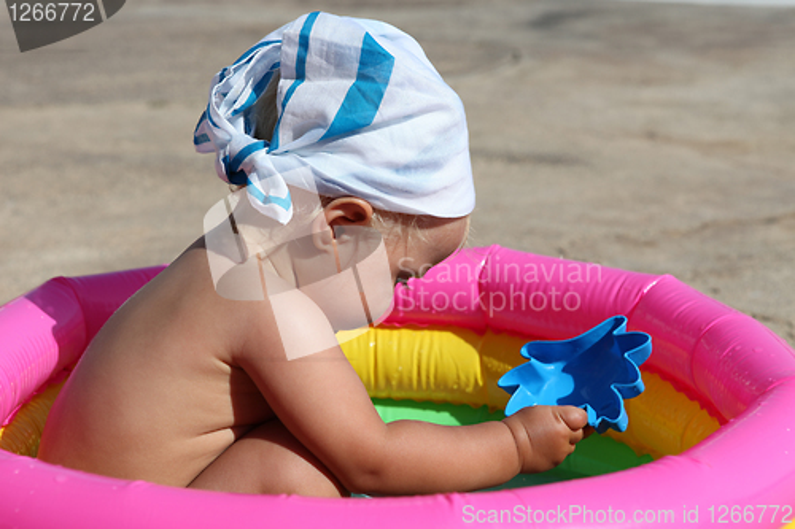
From this photo, how wide is the knotted head scarf at <341, 121>?
[a] 19.2 centimeters [b] 39.8 centimeters [c] 9.3 centimeters
a
The blue star-shaped toy at <582, 374> and the knotted head scarf at <341, 121>: which one is nearer to the camera?
[a] the knotted head scarf [b] the blue star-shaped toy
a
